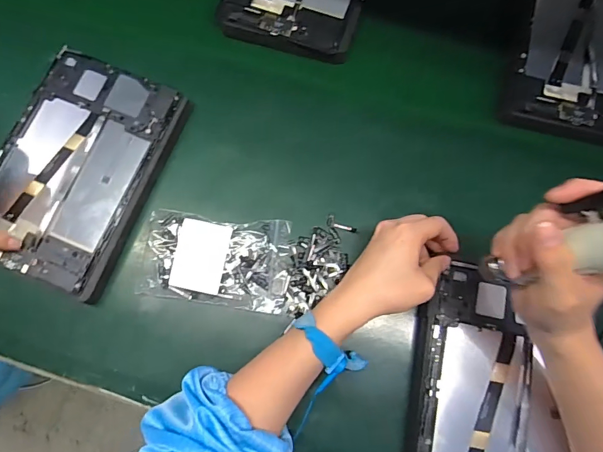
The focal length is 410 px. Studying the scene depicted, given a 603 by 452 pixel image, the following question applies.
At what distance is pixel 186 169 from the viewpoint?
45.6 cm

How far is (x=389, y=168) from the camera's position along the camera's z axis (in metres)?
0.477

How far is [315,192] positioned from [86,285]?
26.0 centimetres

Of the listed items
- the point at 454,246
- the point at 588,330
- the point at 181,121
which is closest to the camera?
the point at 588,330

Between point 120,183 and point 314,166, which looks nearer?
point 120,183

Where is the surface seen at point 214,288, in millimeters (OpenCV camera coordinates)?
(-89, 64, 411)

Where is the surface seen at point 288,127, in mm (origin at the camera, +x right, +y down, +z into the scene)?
(-16, -116, 487)

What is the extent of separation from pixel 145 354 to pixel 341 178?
0.282 meters

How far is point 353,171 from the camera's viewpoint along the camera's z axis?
476 mm

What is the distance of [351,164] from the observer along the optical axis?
18.80 inches

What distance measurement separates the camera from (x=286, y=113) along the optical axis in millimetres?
492

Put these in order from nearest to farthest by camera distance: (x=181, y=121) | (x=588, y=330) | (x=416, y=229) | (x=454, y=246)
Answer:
1. (x=588, y=330)
2. (x=416, y=229)
3. (x=454, y=246)
4. (x=181, y=121)

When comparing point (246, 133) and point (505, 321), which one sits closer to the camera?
point (505, 321)

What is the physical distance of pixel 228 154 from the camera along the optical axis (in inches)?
18.52

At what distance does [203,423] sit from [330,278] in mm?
185

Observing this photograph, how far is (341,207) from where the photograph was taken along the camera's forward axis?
467 mm

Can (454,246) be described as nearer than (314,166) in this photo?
Yes

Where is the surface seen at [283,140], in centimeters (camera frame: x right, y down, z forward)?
(-2.2, -10.0, 48.2)

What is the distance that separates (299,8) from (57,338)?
0.453m

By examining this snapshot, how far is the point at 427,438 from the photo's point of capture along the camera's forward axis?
379mm

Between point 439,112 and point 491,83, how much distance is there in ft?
0.230

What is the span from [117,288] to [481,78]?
486 mm

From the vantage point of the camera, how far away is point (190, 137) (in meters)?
0.465
